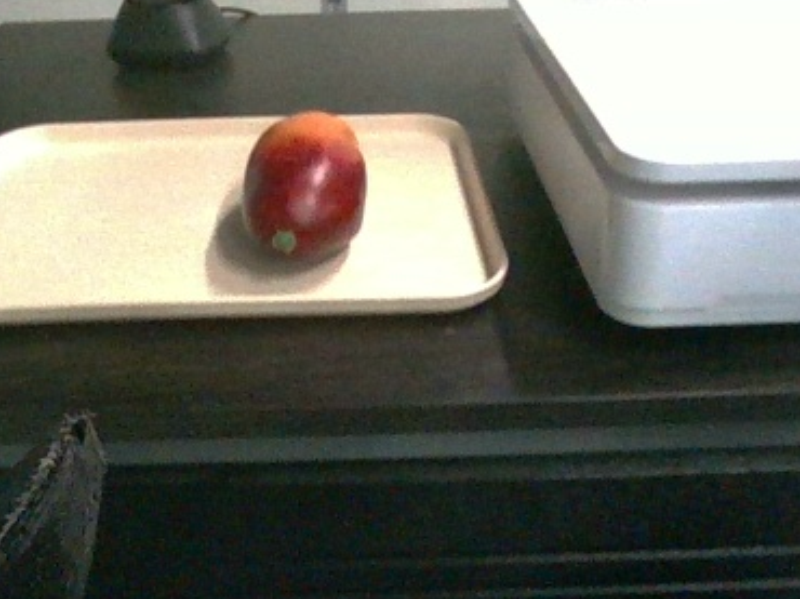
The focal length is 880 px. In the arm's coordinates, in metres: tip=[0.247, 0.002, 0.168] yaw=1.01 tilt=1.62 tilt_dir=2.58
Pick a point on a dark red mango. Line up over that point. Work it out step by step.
Dark red mango: at (305, 184)
Going straight down, the gripper lands: below the image
Error right in the image ≈ -0.040 m
Error up in the image ≈ 0.299 m
Image right, in the arm's axes = (cos(yaw), sin(yaw)) = (cos(1.01), sin(1.01)) = (0.532, 0.847)
Image up, in the arm's axes = (-sin(yaw), cos(yaw)) = (-0.847, 0.532)
Move = error right · image right + error up · image up = -0.040 · (0.532, 0.847) + 0.299 · (-0.847, 0.532) = (-0.275, 0.125) m
Target = tip + move = (0.247, 0.002) + (-0.275, 0.125) = (-0.028, 0.127) m
Distance to move = √((-0.275)² + 0.125²) = 0.302 m
Already lined up (within 0.02 m)? 0.302 ≥ 0.02, so no
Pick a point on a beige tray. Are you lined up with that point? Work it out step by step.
Beige tray: at (55, 230)
Going straight down, the gripper lands: below the image
Error right in the image ≈ -0.181 m
Error up in the image ≈ 0.349 m
Image right, in the arm's axes = (cos(yaw), sin(yaw)) = (cos(1.01), sin(1.01)) = (0.532, 0.847)
Image up, in the arm's axes = (-sin(yaw), cos(yaw)) = (-0.847, 0.532)
Move = error right · image right + error up · image up = -0.181 · (0.532, 0.847) + 0.349 · (-0.847, 0.532) = (-0.392, 0.032) m
Target = tip + move = (0.247, 0.002) + (-0.392, 0.032) = (-0.145, 0.034) m
Distance to move = √((-0.392)² + 0.032²) = 0.393 m
Lined up (within 0.02 m)? 0.393 ≥ 0.02, so no
